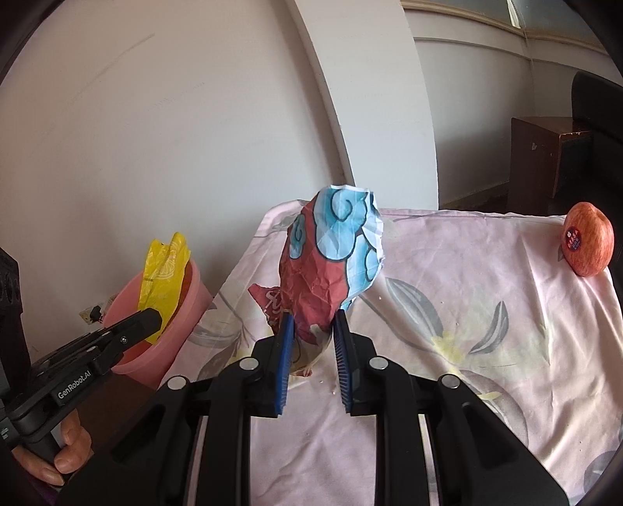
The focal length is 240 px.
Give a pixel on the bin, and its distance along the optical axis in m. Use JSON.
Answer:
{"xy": [195, 296], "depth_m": 0.273}

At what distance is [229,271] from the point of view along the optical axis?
0.83 metres

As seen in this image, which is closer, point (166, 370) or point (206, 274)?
point (166, 370)

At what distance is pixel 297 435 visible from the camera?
14.8 centimetres

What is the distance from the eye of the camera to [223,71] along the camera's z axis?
454 mm

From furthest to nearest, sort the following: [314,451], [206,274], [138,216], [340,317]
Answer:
[206,274]
[138,216]
[314,451]
[340,317]

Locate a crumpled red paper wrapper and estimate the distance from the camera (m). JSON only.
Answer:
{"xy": [331, 265], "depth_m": 0.114}

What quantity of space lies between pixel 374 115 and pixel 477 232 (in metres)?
0.42

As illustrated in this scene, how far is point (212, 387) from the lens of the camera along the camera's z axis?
0.06 m

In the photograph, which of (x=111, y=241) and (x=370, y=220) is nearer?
(x=370, y=220)

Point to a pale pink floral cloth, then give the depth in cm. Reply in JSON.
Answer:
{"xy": [467, 311], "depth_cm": 18.3}

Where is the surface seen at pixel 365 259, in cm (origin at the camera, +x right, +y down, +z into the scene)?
(2.6, 0.1, 11.8)

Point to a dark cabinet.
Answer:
(545, 156)

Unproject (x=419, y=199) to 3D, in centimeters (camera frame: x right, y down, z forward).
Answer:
(32.6, -17.7, 67.0)

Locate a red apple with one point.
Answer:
[588,243]

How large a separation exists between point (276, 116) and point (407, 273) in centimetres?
55.1

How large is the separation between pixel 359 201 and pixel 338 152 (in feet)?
2.01

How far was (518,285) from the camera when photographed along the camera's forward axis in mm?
177

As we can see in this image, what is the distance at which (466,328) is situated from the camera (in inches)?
6.82

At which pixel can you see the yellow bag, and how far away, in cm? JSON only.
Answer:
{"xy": [164, 273], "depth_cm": 17.3}

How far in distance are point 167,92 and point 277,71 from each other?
0.30m

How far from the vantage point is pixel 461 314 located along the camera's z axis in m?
0.18

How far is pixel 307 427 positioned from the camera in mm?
152
